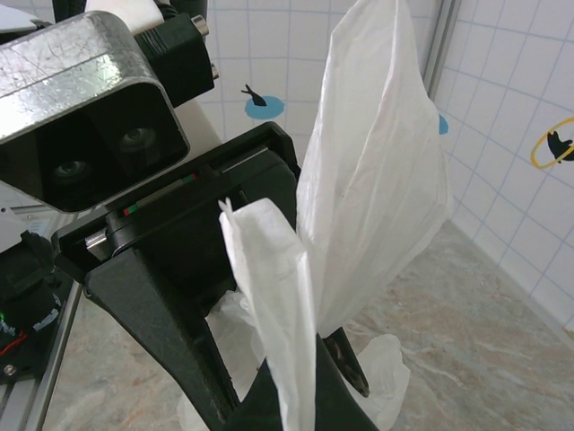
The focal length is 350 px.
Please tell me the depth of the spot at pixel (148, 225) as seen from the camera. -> 12.7 centimetres.
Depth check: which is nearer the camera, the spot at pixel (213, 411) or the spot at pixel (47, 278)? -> The spot at pixel (213, 411).
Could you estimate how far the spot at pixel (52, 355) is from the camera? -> 46.0 centimetres.
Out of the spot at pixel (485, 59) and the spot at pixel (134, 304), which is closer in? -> The spot at pixel (134, 304).
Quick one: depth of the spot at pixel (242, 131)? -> 76.1 centimetres.
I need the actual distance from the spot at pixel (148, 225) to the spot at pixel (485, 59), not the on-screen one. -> 73.4 centimetres.
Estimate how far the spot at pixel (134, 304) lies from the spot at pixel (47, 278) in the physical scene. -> 55.4 centimetres.
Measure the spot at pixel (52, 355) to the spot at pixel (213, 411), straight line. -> 48.1 centimetres.
